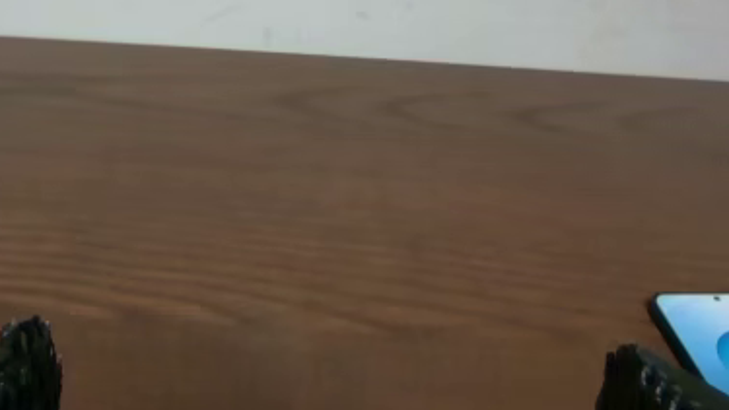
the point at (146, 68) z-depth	553mm
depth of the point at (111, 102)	498mm
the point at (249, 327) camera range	324mm
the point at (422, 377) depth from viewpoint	311mm
